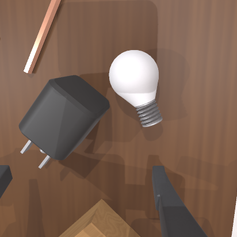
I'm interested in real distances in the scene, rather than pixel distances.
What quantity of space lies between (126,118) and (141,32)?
0.165 feet

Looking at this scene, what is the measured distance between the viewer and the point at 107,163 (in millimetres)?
152

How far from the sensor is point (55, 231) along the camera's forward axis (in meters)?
0.17

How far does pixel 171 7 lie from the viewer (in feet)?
0.40

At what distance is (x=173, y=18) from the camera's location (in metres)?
0.12

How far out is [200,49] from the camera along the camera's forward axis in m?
0.12

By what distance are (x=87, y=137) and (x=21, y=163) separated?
0.05 m

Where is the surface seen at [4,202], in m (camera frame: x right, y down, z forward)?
(-0.082, 0.061, 0.175)

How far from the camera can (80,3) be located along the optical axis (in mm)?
131

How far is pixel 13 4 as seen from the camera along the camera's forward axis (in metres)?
0.14

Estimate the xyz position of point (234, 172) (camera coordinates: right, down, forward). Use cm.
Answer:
(6.7, 3.2, 13.8)

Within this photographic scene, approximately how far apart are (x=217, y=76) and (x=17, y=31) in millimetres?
120

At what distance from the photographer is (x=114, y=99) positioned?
141 mm

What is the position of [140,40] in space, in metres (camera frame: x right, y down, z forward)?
(0.012, -0.043, 0.130)

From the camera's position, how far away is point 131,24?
0.423 ft
